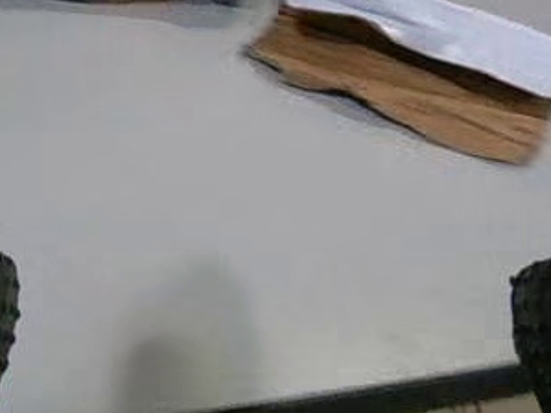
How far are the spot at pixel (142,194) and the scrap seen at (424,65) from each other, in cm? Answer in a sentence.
Taking depth into account, the spot at pixel (142,194) and the scrap seen at (424,65) are 10.3 centimeters apart.
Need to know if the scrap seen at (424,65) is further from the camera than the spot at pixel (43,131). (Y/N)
Y
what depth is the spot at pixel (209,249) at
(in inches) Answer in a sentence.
From the lens, the spot at pixel (209,249) is about 6.5 inches away.
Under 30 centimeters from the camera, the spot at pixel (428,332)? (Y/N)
Y
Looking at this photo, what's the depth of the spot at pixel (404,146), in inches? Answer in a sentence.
The range from the camera to the spot at pixel (404,146) is 8.1 inches.
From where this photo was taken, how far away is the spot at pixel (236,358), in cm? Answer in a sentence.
The depth of the spot at pixel (236,358) is 14.8 centimeters.
